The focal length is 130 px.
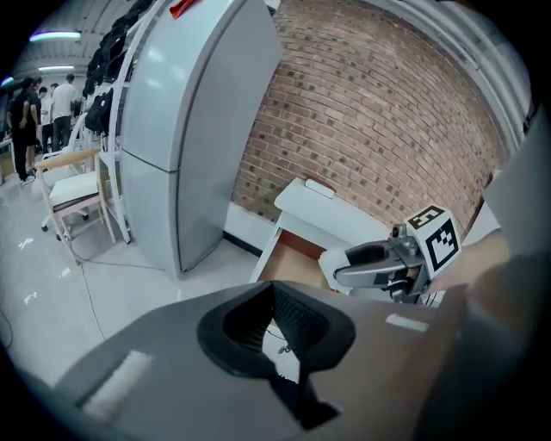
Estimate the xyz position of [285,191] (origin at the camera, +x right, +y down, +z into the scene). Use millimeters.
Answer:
(43, -86, 416)

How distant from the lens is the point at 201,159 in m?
0.482

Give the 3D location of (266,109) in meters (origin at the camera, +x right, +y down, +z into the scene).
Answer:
(-0.038, -0.716, 0.711)

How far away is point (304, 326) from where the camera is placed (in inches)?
2.44

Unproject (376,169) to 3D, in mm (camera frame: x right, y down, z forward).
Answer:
(676, -317, 678)

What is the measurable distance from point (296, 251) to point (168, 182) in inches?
21.46

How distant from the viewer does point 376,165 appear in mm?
670

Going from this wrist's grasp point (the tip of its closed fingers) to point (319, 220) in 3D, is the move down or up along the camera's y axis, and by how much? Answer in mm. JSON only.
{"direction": "up", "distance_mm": 46}

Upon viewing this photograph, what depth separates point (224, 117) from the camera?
0.465 metres

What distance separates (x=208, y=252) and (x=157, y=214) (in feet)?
1.916

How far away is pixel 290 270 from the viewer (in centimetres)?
45.3

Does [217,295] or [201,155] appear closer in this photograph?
[217,295]

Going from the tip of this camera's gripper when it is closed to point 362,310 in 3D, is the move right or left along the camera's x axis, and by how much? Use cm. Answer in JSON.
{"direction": "right", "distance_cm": 3.6}

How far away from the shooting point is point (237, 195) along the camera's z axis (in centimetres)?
101.4

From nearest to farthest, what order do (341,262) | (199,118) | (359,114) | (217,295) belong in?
(217,295)
(341,262)
(199,118)
(359,114)

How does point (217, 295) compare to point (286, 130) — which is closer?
point (217, 295)

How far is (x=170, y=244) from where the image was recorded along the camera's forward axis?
1.679 ft

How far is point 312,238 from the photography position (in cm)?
37.0

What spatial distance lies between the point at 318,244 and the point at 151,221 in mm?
730

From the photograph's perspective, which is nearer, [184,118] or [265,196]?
[184,118]

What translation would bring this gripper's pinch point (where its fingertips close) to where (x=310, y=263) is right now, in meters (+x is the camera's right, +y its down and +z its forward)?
(0.144, 0.131, 0.381)

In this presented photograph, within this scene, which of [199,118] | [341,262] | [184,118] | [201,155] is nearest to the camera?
[341,262]

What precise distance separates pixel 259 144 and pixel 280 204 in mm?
706

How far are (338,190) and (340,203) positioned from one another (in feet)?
0.579

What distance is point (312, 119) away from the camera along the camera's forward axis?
671 mm

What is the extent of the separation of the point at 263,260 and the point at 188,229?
19.23 inches

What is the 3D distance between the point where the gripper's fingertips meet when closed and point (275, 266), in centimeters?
35.9
